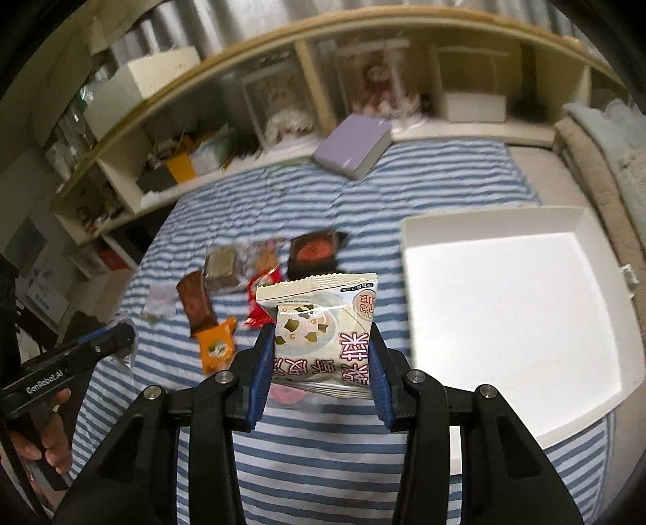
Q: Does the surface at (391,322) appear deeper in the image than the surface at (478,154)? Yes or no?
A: no
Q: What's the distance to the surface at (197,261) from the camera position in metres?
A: 0.38 m
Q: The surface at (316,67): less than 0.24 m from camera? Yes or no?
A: no
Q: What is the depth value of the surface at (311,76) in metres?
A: 0.36 m
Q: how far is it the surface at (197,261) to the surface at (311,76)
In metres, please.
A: 0.39 m
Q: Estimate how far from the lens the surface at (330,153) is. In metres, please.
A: 0.41 m
